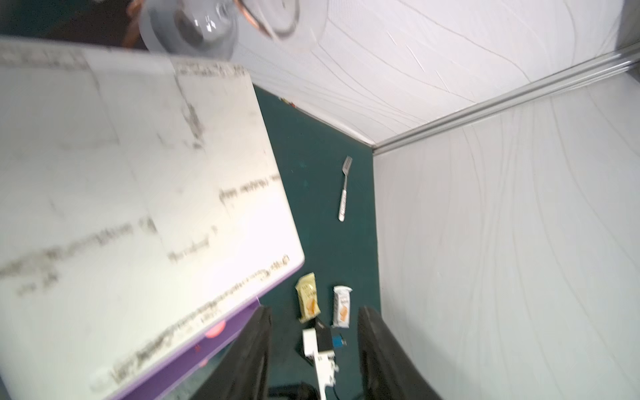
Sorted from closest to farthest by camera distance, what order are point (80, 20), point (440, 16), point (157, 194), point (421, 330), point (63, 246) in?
point (63, 246) < point (157, 194) < point (80, 20) < point (440, 16) < point (421, 330)

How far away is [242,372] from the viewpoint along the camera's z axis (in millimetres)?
64

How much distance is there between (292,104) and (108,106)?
44.0cm

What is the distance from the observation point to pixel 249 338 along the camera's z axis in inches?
2.93

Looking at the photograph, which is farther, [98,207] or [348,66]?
[348,66]

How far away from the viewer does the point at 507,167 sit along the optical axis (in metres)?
0.52

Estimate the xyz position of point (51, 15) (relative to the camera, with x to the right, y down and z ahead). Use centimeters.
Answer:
(-34.0, -21.6, 28.5)

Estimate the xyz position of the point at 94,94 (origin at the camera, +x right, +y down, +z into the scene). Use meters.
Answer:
(-0.136, -0.058, 0.136)

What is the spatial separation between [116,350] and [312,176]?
1.483 feet

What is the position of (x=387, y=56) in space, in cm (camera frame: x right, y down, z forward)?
(13.9, -25.6, 44.1)

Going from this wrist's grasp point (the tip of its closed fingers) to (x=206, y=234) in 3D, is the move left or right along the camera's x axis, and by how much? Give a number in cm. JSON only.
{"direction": "left", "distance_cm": 8.2}

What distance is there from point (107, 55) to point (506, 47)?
0.60m

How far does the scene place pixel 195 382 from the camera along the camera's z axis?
1.076ft

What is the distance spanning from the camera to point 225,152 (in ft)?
0.61

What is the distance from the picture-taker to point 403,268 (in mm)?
653

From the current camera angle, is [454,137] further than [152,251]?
Yes

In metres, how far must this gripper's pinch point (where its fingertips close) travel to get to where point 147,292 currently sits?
0.11

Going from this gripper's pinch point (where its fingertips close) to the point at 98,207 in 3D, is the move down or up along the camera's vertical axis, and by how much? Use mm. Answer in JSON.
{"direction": "up", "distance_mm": 44}

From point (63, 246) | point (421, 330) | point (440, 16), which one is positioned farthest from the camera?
point (421, 330)

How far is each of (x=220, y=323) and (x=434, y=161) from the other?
2.120 feet

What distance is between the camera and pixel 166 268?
147 mm

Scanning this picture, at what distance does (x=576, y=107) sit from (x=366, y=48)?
1.472 feet

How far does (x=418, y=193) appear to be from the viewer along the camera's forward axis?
655mm

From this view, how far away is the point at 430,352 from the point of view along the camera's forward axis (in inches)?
22.64

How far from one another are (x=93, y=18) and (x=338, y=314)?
25.13 inches

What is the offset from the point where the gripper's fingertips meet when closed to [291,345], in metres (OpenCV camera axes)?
(-0.050, 0.226, 0.345)

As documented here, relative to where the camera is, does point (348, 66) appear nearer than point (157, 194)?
No
